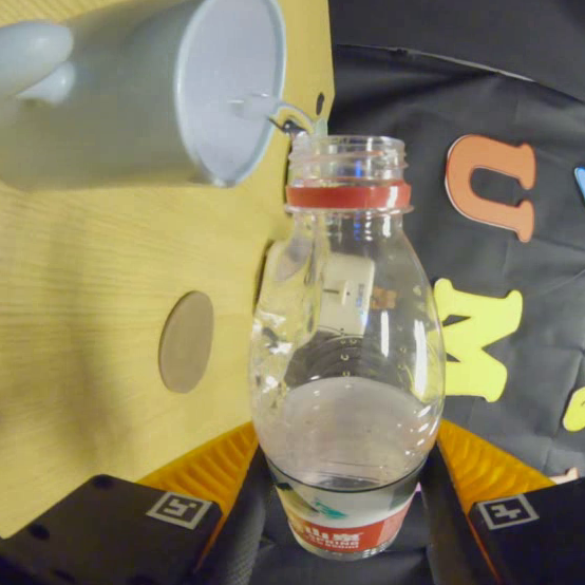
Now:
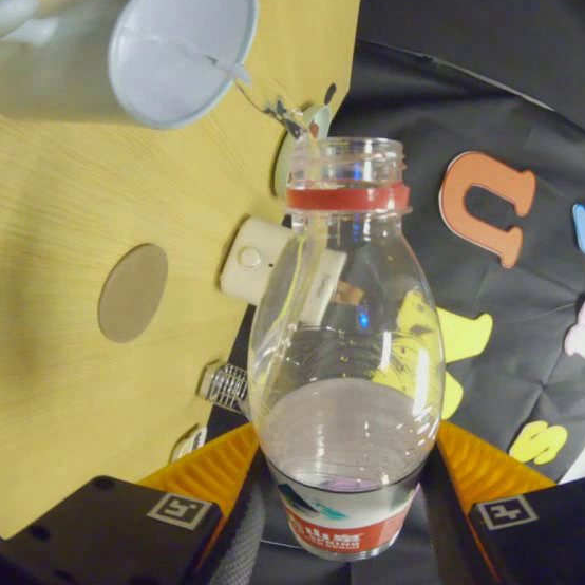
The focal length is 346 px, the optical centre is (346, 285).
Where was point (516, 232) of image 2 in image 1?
[527, 206]
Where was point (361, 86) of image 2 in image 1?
[347, 89]
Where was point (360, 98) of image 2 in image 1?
[349, 102]
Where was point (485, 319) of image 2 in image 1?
[514, 296]
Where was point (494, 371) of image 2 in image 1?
[533, 344]
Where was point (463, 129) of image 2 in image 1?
[453, 114]
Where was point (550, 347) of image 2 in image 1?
[582, 312]
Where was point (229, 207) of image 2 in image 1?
[254, 236]
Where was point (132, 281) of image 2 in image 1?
[184, 332]
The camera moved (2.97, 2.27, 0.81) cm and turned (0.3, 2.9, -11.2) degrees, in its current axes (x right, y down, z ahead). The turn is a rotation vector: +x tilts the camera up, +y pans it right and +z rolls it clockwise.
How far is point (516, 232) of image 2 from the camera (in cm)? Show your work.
Same point in image 1: (527, 206)
Lens distortion: too large to triangulate
Depth ≈ 93.8 cm
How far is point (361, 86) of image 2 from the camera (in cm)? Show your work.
Same point in image 1: (347, 89)
Lens distortion: too large to triangulate
Depth ≈ 85.3 cm
